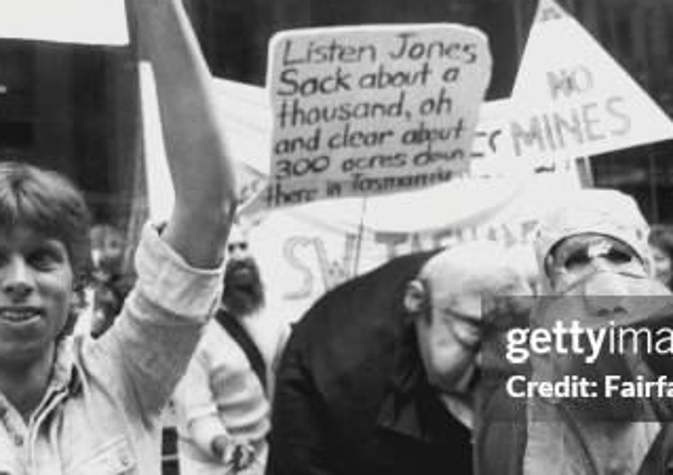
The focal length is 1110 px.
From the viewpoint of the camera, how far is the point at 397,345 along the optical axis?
8.04ft

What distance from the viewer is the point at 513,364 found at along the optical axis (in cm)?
173

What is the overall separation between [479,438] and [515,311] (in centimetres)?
23

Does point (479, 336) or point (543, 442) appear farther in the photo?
point (479, 336)

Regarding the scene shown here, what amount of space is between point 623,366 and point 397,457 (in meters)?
0.92

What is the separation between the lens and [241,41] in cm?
786

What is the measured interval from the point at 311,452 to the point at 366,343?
273 millimetres

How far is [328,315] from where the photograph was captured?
2656 mm

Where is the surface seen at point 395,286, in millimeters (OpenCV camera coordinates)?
(139, 114, 2613)

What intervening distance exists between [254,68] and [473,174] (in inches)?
142

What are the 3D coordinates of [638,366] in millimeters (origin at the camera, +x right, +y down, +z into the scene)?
(400, 170, 1468)

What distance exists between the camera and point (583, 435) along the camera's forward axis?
1.56 m

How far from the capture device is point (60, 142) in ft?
22.4

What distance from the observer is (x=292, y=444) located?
2433 millimetres

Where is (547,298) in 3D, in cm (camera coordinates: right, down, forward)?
(32, 9, 167)

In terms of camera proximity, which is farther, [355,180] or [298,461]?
[355,180]

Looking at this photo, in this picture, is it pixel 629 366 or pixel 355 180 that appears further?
pixel 355 180

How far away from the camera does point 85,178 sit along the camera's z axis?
260 inches

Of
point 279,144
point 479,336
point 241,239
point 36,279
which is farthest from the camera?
point 241,239

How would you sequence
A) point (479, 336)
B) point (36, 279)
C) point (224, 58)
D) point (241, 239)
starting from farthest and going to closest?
point (224, 58), point (241, 239), point (479, 336), point (36, 279)

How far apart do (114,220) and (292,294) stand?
5.48 ft

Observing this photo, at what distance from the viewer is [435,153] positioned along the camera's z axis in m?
3.83

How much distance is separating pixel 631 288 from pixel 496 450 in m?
0.35
